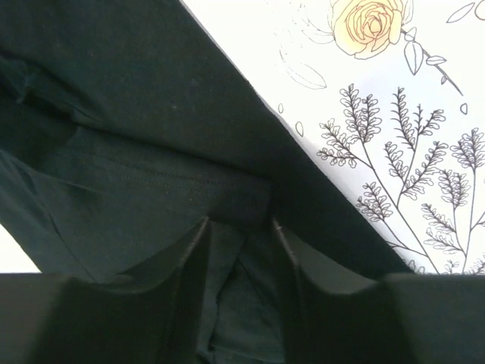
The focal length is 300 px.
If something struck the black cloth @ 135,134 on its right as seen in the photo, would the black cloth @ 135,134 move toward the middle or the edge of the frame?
the edge
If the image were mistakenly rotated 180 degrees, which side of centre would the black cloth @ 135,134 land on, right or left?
right
